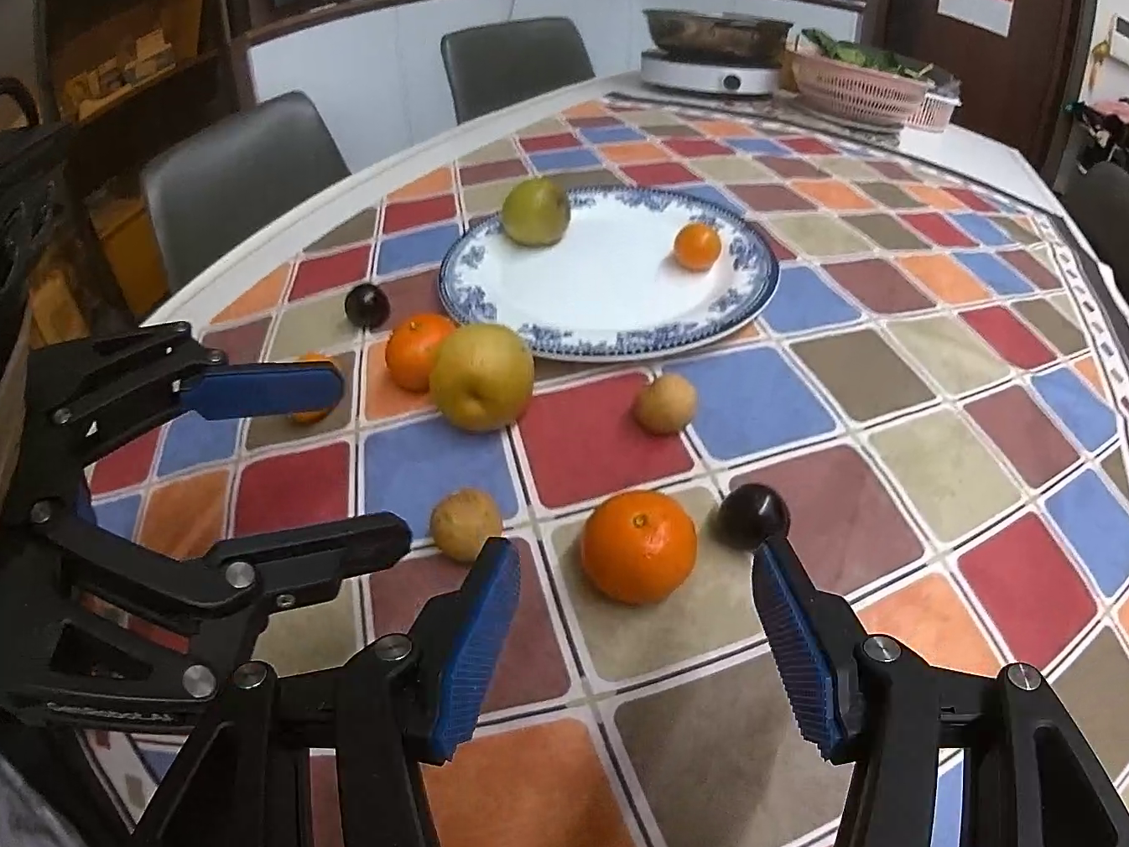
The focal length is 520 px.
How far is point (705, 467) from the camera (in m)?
0.22
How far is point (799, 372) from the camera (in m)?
0.26
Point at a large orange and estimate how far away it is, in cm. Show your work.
Position in the image: (639, 545)
Edges: (579, 554), (698, 542)
Apparent span = sqrt((698 - 579)^2 + (554 - 542)^2) = 120 px
Actual span: about 4.0 cm
Distance from the camera = focal length * actual span / apparent span = 520 * 4.0 / 120 = 17.3 cm
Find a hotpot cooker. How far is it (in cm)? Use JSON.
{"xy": [709, 59], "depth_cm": 69.3}
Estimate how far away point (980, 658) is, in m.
0.15
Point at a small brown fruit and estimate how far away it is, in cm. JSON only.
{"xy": [465, 524], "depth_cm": 17.3}
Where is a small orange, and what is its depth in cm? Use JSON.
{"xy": [698, 245], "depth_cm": 31.2}
